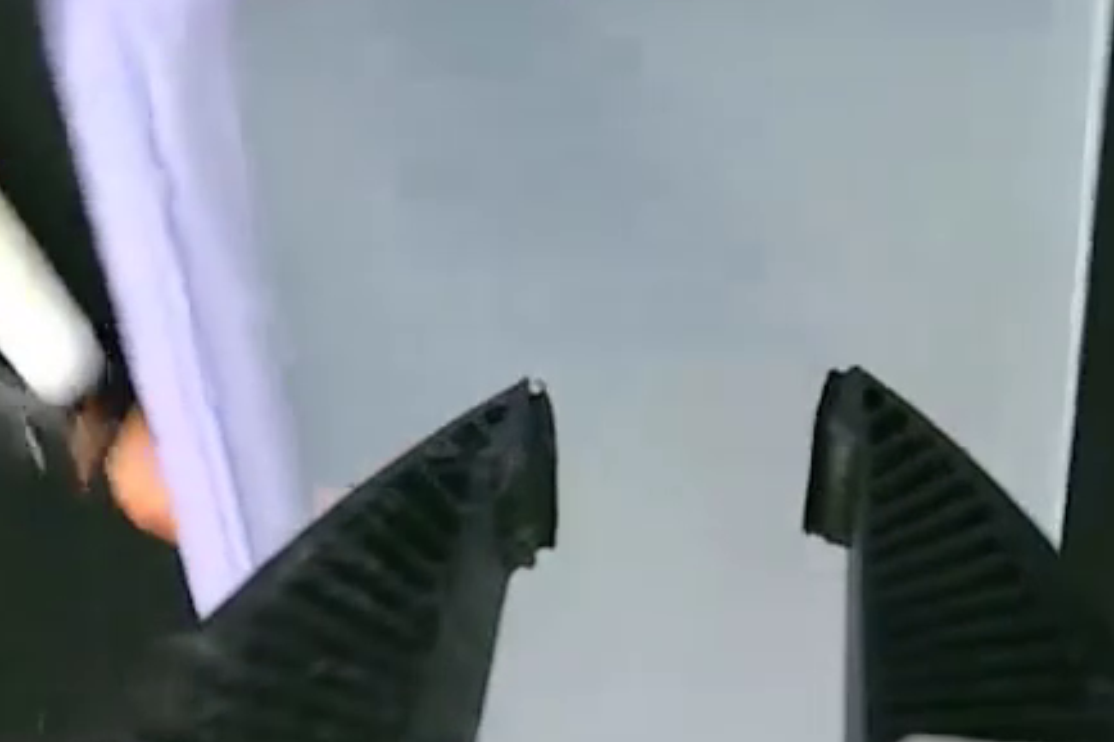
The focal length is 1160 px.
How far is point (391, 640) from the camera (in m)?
0.096
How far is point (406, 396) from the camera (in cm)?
18.4
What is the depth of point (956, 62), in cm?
16.6
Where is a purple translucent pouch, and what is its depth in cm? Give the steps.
Location: (655, 83)
Edges: (120, 314), (1078, 333)
Size in pixels = sqrt((1078 - 120)**2 + (333 - 314)**2) = 958 px
Real size ~ 14.6 cm
Depth = focal length * real size / size in pixels = 1160 * 14.6 / 958 = 17.7 cm
